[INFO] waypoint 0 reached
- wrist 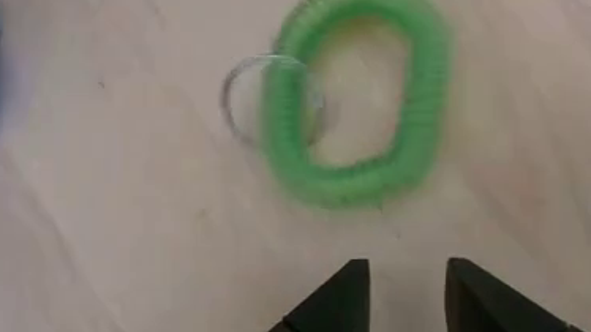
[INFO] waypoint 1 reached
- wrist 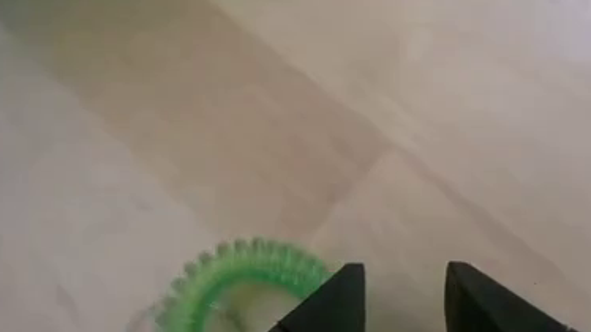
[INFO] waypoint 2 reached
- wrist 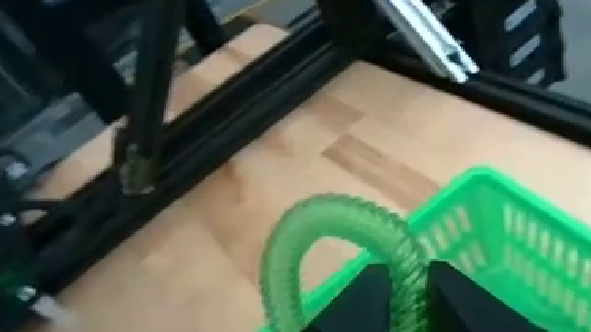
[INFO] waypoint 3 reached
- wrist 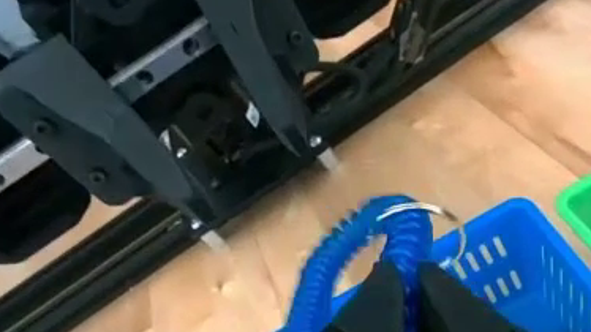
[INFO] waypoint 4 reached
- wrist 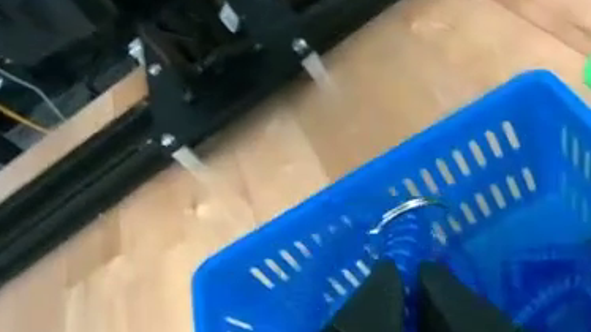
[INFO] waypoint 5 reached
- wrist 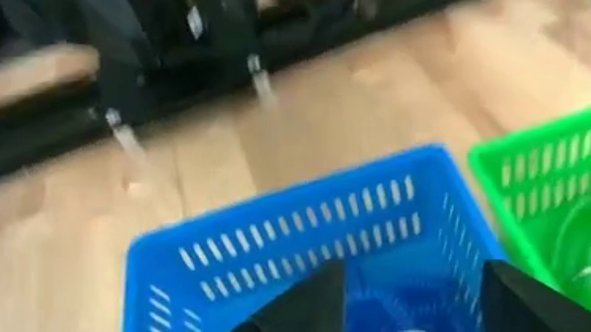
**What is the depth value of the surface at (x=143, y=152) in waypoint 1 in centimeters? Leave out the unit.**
14.4

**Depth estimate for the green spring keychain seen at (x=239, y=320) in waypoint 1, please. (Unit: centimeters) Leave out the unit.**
12.1

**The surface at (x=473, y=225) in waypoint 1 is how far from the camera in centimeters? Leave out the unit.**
12.0

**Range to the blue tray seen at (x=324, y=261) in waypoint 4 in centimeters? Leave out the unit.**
20.6

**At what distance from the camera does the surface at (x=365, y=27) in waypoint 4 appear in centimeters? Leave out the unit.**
35.3

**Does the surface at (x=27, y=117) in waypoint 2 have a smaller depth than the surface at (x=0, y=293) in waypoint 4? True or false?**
False

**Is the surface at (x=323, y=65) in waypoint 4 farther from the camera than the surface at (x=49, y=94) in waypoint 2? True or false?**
False

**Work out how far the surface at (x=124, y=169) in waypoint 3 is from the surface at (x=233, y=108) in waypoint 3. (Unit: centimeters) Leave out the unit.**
5.0

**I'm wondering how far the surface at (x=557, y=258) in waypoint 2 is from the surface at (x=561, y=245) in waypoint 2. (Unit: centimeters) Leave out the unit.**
1.0

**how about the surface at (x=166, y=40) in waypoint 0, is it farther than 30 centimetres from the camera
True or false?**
False

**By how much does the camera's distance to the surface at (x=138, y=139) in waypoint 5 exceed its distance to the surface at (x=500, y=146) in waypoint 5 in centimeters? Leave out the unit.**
17.1

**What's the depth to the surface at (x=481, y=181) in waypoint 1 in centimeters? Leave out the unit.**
12.4

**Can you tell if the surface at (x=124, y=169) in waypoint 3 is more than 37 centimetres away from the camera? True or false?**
False

